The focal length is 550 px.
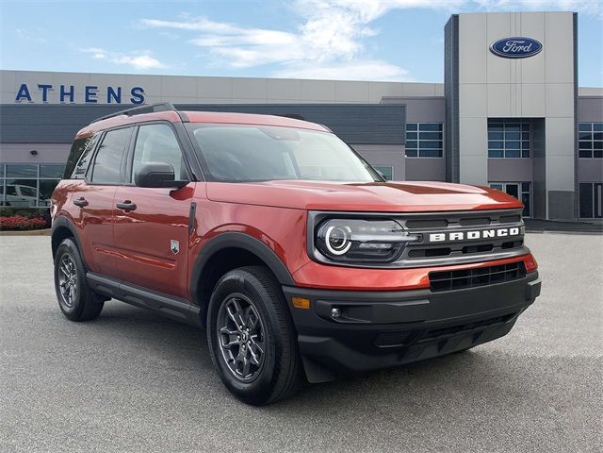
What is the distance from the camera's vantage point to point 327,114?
90.0 feet

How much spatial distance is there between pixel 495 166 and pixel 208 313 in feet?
116

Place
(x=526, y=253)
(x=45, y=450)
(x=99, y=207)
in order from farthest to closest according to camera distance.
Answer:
(x=99, y=207) → (x=526, y=253) → (x=45, y=450)

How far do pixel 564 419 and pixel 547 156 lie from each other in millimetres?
34353

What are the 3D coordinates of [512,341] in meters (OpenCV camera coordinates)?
(1.95, 1.06, 5.05)

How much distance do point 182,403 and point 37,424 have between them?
0.85m

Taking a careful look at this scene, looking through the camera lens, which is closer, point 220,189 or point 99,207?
point 220,189

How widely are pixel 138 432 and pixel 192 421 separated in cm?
32

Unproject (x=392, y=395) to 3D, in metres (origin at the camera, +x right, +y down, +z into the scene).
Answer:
(0.61, 1.13, 3.64)

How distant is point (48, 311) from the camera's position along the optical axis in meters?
6.36

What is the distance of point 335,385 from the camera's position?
12.6ft

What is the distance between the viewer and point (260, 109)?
27047mm

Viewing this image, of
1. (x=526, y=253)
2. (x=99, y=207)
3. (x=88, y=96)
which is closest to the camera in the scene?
(x=526, y=253)

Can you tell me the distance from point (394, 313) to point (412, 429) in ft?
2.49

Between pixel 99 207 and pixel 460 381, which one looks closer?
pixel 460 381

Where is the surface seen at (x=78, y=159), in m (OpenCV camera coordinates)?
(-2.44, -0.74, 5.98)

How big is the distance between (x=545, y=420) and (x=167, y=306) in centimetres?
267

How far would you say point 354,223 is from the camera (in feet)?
9.88

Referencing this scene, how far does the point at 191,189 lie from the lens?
153 inches

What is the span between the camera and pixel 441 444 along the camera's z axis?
2.93 m

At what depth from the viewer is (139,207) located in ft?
14.4

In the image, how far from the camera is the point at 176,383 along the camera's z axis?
3.90 meters

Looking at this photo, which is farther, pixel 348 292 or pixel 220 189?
pixel 220 189
